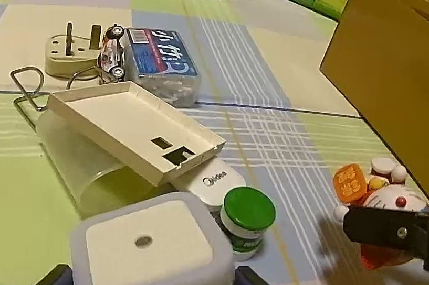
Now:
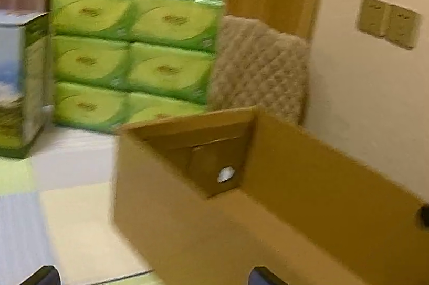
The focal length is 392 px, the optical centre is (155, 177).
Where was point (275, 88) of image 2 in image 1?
out of view
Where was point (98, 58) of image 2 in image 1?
out of view
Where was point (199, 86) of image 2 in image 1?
out of view
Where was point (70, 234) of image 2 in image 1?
[284, 66]
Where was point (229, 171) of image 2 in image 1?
hidden
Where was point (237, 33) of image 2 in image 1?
out of view
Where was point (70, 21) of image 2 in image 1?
out of view
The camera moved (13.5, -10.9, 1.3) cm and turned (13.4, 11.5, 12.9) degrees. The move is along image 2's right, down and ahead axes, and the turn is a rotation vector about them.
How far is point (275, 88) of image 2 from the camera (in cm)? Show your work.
Same point in image 1: out of view, so can't triangulate
Depth by eye ≈ 89.2 cm
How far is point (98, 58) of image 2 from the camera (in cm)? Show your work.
Same point in image 1: out of view, so can't triangulate
Depth by eye ≈ 59.4 cm
